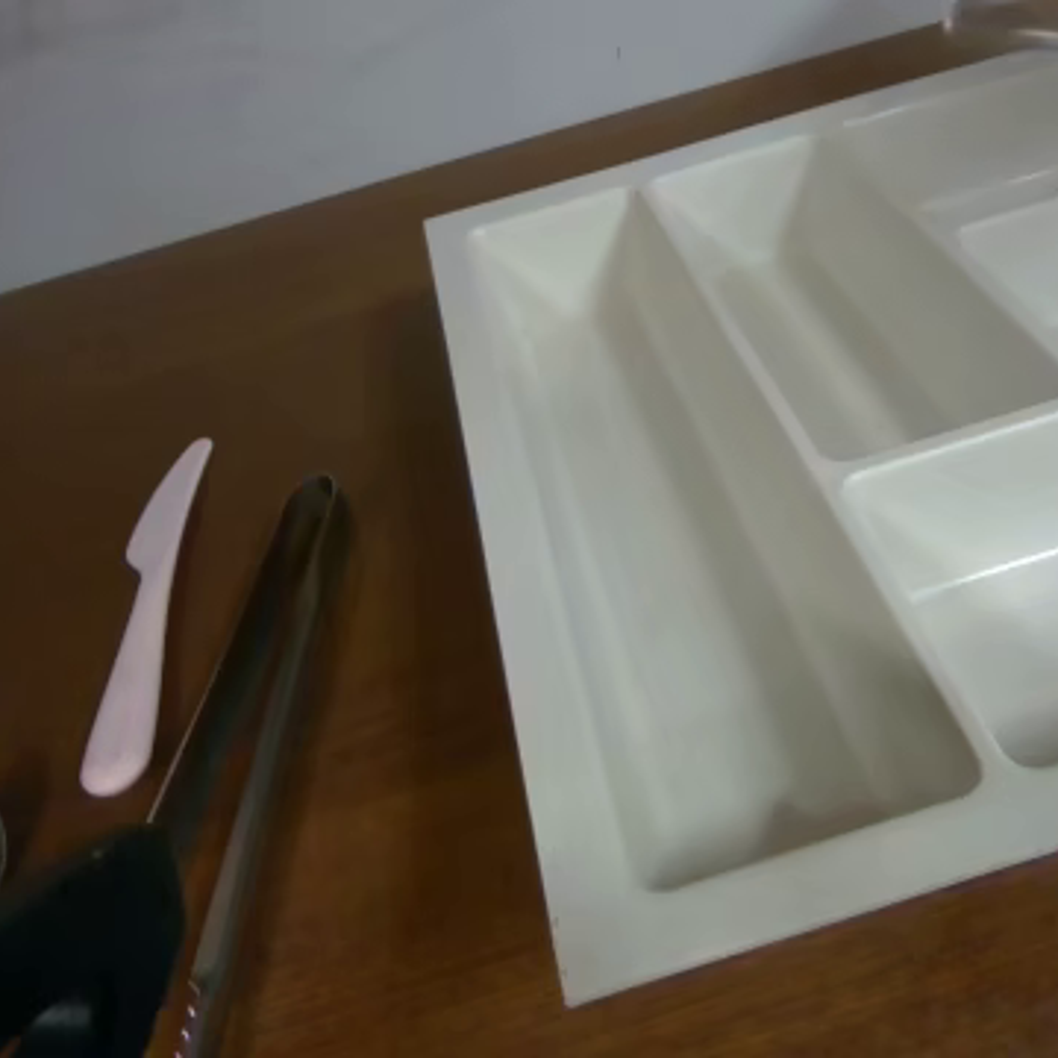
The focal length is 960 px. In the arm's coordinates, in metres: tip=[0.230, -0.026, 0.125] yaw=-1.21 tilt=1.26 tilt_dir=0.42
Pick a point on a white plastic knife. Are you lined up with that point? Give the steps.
White plastic knife: at (119, 747)
Spot straight below the gripper: below the image
Gap right in the image ≈ -0.186 m
Gap up in the image ≈ 0.117 m
Image right, in the arm's axes = (cos(yaw), sin(yaw)) = (cos(-1.21), sin(-1.21)) = (0.353, -0.936)
Image up, in the arm's axes = (-sin(yaw), cos(yaw)) = (0.936, 0.353)
Move = gap right · image right + gap up · image up = -0.186 · (0.353, -0.936) + 0.117 · (0.936, 0.353) = (0.044, 0.215) m
New position = tip + move = (0.230, -0.026) + (0.044, 0.215) = (0.274, 0.189) m
Distance to move = √(0.044² + 0.215²) = 0.219 m
Lined up (within 0.02 m)? 0.219 ≥ 0.02, so no
